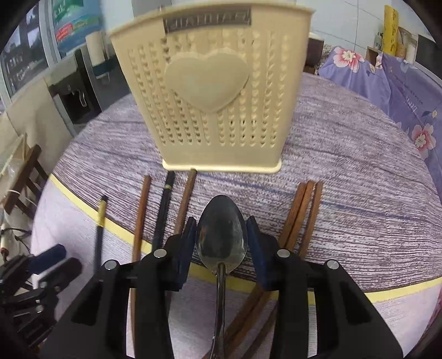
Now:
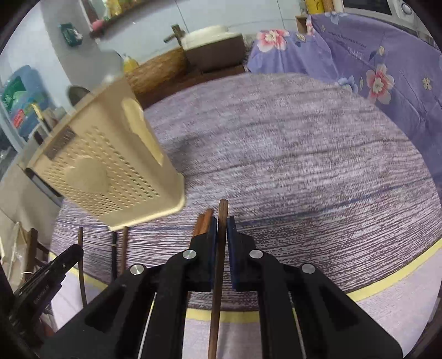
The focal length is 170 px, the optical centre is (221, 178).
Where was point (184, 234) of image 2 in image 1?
[280, 199]
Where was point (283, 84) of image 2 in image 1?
[358, 102]
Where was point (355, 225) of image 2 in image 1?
[405, 237]
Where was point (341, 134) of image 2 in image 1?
[400, 165]
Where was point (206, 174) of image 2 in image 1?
[302, 148]
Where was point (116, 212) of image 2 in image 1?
[196, 146]
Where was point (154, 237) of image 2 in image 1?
[238, 192]
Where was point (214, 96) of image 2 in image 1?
hidden
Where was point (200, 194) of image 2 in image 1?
[297, 164]
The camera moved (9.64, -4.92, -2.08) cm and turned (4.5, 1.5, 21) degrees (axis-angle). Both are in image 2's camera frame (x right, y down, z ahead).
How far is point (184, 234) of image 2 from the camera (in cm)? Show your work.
In image 1: (280, 199)
Lens distortion: small
With the camera's turn undone = (280, 199) rotated by (-4.5, -1.5, -21) degrees = (282, 190)
Parallax in x = 282 − 184 = 98 px
Pixels from centre = 282 − 221 = 61 px
Depth = (focal length × move right − pixels from centre × move ahead) / parallax = (170 × 9.64 − 61 × (-2.08)) / 98 = (1638.8 − (-126.88)) / 98 = 1765.68 / 98 = 18.0 cm
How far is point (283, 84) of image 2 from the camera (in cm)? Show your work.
In image 1: (358, 102)
Lens distortion: too large to triangulate
Estimated depth ≈ 31.9 cm
